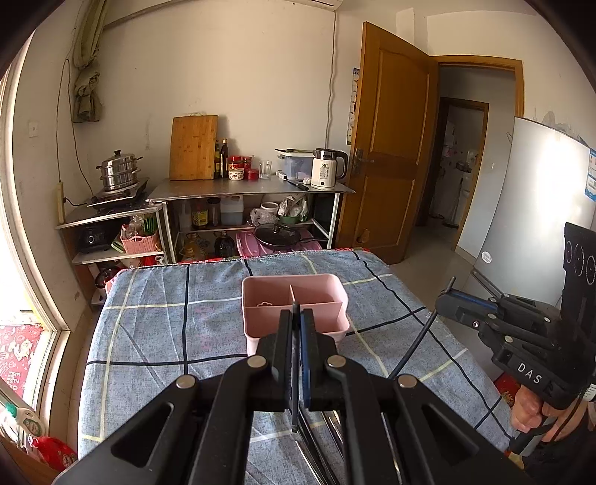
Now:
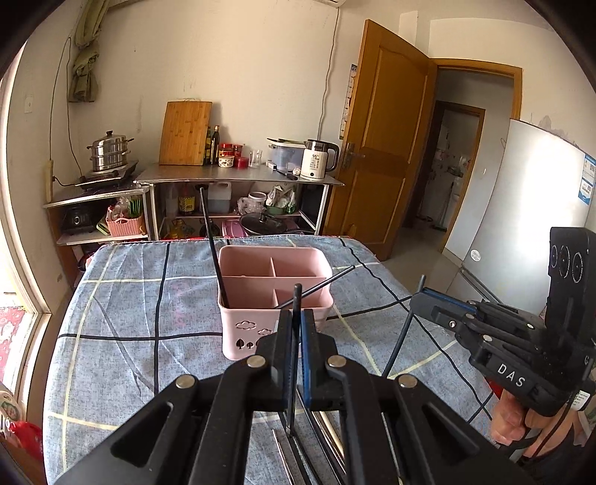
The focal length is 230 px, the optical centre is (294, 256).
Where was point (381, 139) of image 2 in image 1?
[388, 143]
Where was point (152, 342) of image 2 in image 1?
[181, 366]
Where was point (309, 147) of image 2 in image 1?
[318, 157]
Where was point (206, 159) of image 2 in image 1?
[217, 173]
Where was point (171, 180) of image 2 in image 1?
[183, 197]
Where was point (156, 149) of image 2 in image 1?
[165, 165]
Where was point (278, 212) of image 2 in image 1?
[291, 221]
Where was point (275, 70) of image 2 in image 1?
[278, 80]
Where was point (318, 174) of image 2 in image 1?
[328, 182]
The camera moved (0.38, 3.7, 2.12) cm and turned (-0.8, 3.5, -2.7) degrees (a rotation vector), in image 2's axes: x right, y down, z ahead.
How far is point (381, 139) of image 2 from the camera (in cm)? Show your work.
Match in image 1: (388, 143)
Lens distortion: too large to triangulate
Depth ~ 135.8 cm
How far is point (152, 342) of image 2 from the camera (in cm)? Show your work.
Match in image 1: (181, 366)
Lens distortion: too large to triangulate
Depth ~ 28.9 cm
